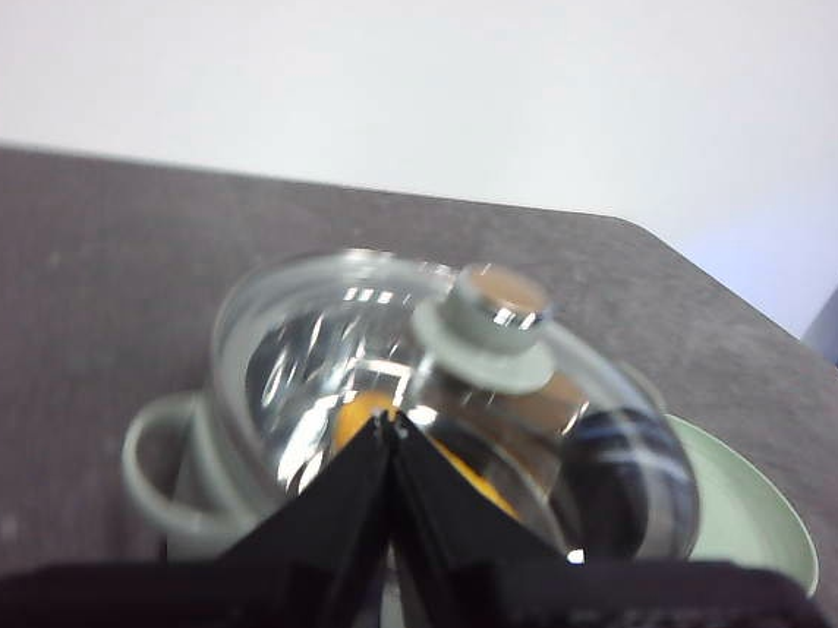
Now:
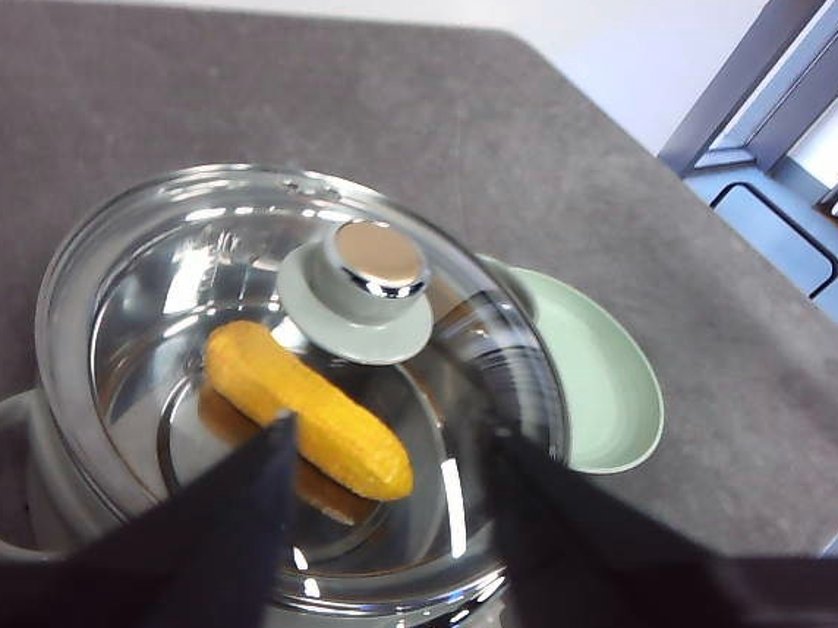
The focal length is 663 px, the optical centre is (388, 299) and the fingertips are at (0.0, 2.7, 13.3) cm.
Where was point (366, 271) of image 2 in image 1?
[496, 296]
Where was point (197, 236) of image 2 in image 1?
[342, 319]
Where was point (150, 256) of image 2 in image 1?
[302, 322]
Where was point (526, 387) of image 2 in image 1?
[653, 474]
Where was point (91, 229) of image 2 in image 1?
[255, 285]
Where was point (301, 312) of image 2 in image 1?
[437, 340]
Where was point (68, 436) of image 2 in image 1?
[228, 413]
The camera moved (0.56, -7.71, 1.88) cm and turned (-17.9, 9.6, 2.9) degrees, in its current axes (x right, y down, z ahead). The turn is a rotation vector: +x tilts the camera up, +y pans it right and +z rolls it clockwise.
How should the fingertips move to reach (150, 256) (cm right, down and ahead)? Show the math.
In image 1: (302, 322)
Lens distortion: small
With the camera's turn undone = (302, 322) rotated by (17.9, -9.6, -2.9) degrees = (175, 114)
Disparity in y = 114 - 256 = -142 px
Pixels from centre = 114 - 299 = -185 px
Depth = (focal length × move down - pixels from centre × move ahead) / disparity = (663 × (-7.71) - (-185) × 1.88) / (-142) = (-5111.73 - (-347.8)) / (-142) = -4763.93 / (-142) = 33.5 cm
Right of the camera = (x - centre x) × depth / focal length = (150 - 388) × 33.5 / 663 = -12.0 cm
Down from the camera = (y - centre y) × depth / focal length = (256 - 299) × 33.5 / 663 = -2.2 cm
Offset = (right, down, depth) - fingertips = (-12.0, -2.2, 33.5) - (0.0, 2.7, 13.3) = (-12.0, -4.9, 20.2) cm
Between the fingers? no
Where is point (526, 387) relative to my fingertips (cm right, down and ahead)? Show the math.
In image 1: (653, 474)
Lens distortion: small
With the camera's turn undone = (653, 474) rotated by (17.9, -9.6, -2.9) degrees = (528, 249)
Disparity in y = 249 - 387 = -138 px
Pixels from centre = 249 - 299 = -50 px
Depth = (focal length × move down - pixels from centre × move ahead) / disparity = (663 × (-7.71) - (-50) × 1.88) / (-138) = (-5111.73 - (-94)) / (-138) = -5017.73 / (-138) = 36.4 cm
Right of the camera = (x - centre x) × depth / focal length = (526 - 388) × 36.4 / 663 = 7.6 cm
Down from the camera = (y - centre y) × depth / focal length = (387 - 299) × 36.4 / 663 = 4.8 cm
Offset = (right, down, depth) - fingertips = (7.6, 4.8, 36.4) - (0.0, 2.7, 13.3) = (7.6, 2.1, 23.1) cm
Between the fingers? no
